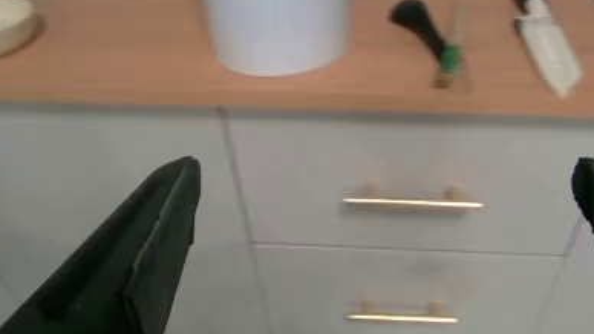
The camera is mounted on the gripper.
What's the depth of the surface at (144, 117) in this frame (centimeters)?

49.4 centimeters.

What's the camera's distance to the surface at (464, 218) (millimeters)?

524 millimeters.

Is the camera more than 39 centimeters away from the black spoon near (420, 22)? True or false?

True.

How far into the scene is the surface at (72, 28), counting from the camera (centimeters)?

57.4 centimeters.

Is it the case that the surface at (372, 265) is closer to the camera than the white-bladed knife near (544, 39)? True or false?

False.

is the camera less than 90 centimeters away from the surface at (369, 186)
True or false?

True.

